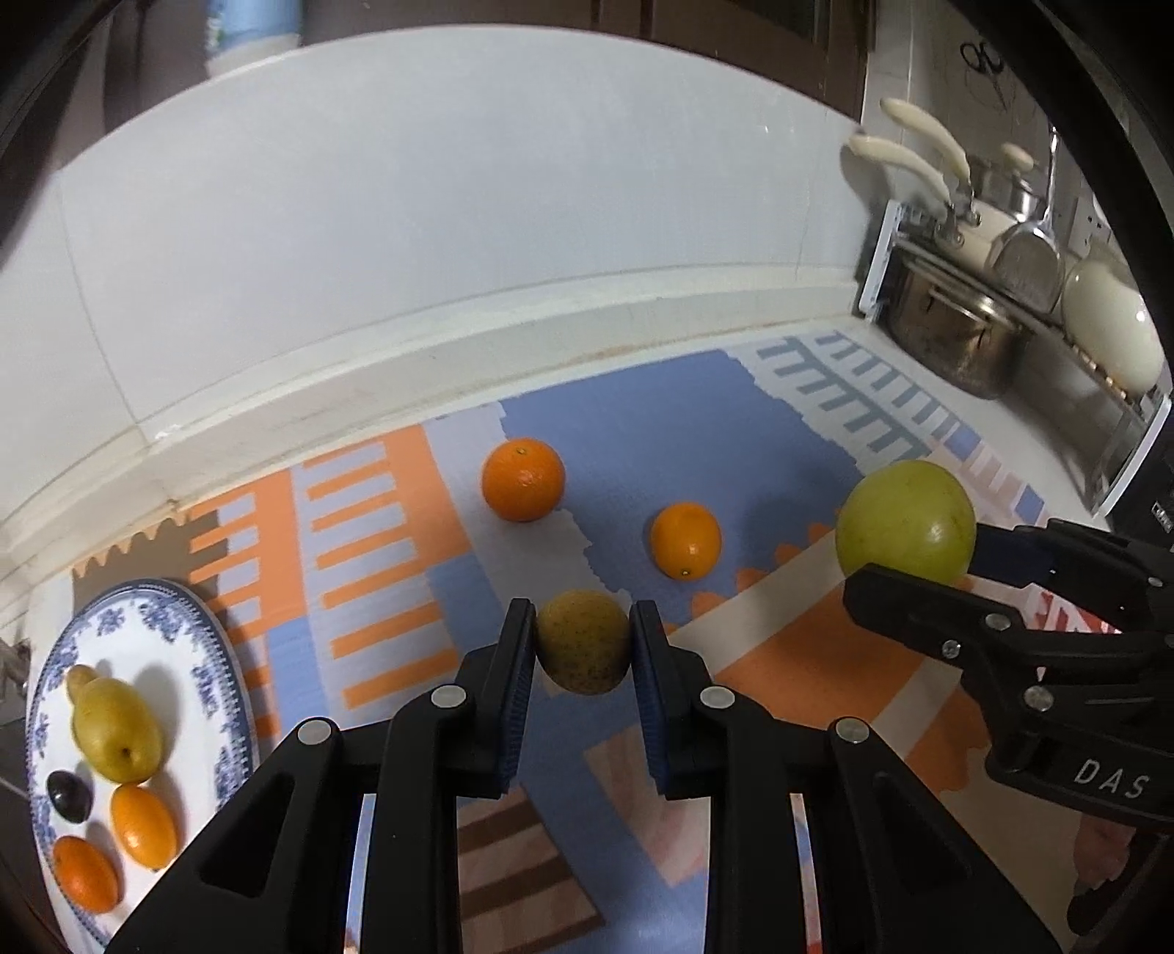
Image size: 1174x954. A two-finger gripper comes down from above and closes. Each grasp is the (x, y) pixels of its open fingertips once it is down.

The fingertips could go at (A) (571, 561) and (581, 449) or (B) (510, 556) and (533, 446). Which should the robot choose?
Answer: B

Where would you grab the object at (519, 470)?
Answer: [[441, 494], [610, 496]]

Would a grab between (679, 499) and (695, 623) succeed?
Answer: Yes

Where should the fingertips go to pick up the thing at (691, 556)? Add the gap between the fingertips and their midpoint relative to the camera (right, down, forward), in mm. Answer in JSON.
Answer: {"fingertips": [[626, 536], [737, 574]], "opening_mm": 53, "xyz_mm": [45, 26, 199]}

